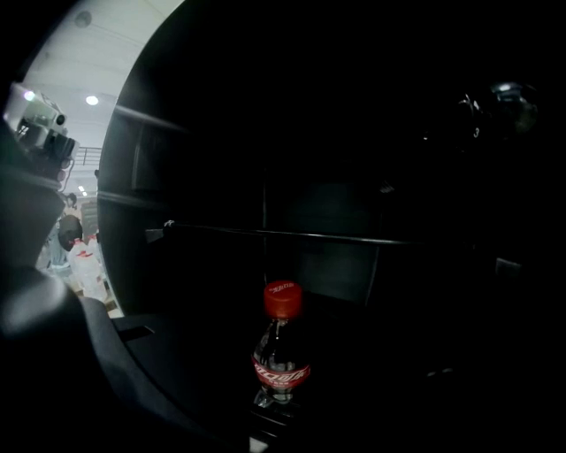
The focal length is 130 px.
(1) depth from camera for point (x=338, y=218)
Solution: Somewhere near 0.265m.
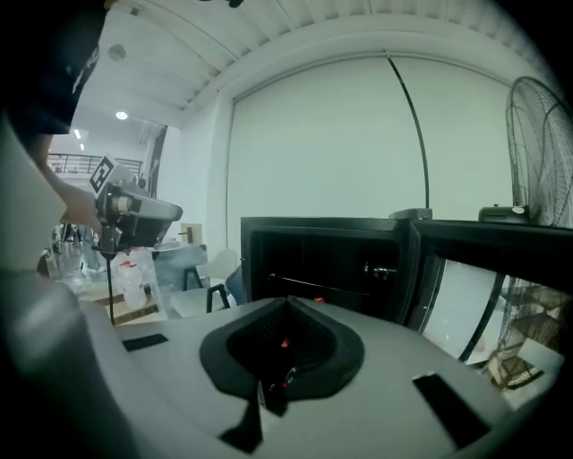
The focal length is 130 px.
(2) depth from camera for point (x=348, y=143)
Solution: Somewhere near 0.769m.
